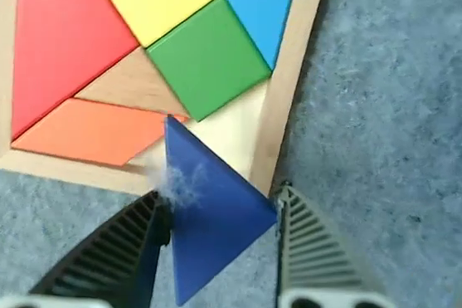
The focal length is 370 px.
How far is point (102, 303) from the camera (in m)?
0.08
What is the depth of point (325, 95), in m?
0.15
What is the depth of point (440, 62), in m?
0.14
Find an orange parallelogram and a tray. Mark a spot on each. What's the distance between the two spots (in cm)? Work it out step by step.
Orange parallelogram: at (94, 131), depth ≈ 15.1 cm
Tray: at (6, 42), depth ≈ 14.3 cm
Difference in the image plane ≈ 4.6 cm
Depth difference = 15.1 - 14.3 = 0.8 cm
Distance = √(difference in the image plane² + depth difference²) = √(4.6² + 0.8²) = 4.7 cm
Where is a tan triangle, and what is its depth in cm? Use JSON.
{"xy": [129, 83], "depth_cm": 14.3}
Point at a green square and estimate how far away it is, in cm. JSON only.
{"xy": [208, 54], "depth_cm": 13.6}
